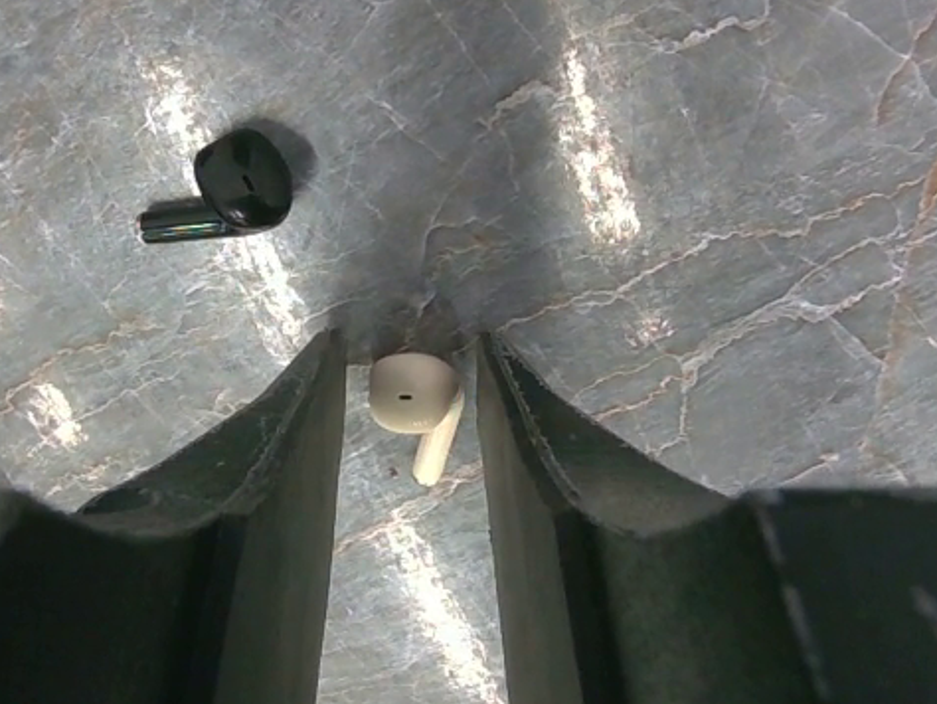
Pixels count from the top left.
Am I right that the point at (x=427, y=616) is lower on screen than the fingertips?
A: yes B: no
A: yes
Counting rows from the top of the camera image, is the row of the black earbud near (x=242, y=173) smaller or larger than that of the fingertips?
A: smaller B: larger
A: smaller
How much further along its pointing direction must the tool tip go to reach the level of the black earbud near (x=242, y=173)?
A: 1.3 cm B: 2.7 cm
A: 1.3 cm
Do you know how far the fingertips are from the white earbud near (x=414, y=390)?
0.7 cm.
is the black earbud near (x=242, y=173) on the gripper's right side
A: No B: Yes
A: No
